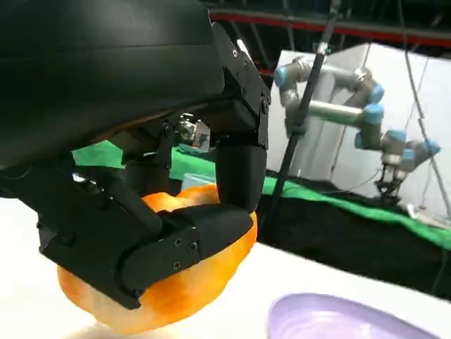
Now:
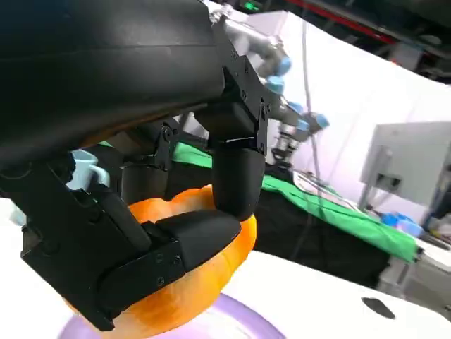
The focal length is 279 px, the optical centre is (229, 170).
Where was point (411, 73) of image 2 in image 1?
out of view
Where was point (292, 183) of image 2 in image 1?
[407, 216]
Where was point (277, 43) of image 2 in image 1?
[365, 74]
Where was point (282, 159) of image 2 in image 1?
[389, 192]
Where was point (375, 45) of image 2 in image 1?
out of view
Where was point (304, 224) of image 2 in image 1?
[439, 261]
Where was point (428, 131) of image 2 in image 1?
out of view
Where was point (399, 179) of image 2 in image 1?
out of view
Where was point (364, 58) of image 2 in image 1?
out of view
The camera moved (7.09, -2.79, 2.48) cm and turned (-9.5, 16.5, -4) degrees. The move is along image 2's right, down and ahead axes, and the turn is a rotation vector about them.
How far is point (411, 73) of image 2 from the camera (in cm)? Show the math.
Same point in image 1: out of view, so can't triangulate
Estimated depth ≈ 203.7 cm
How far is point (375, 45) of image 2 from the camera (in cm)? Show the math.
Same point in image 1: out of view, so can't triangulate
Estimated depth ≈ 326.7 cm
